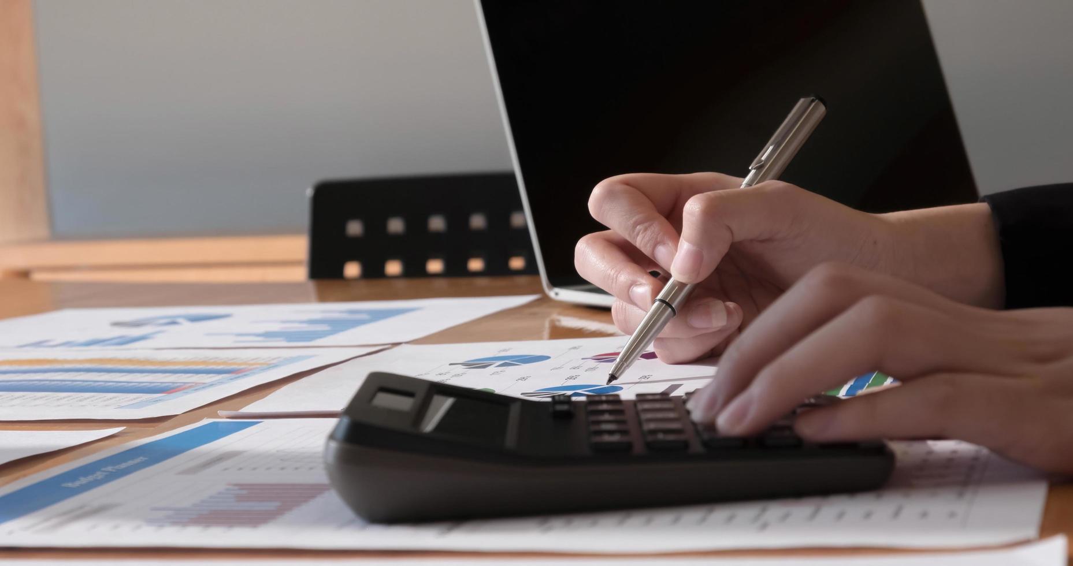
(1) The silver pen near (756, 176) is how far from the camera (centimetres)?
Solution: 57.7
(2) how big is the document with charts near (505, 374) lengthwise
In centimetres, please.
Solution: 26.2
(3) So how far away from us is the document with charts near (505, 374) in this picture (centimetres)?
Solution: 55.5
(4) Report the longest visible dimension of the silver pen near (756, 176). In centimetres, please.
Solution: 14.1
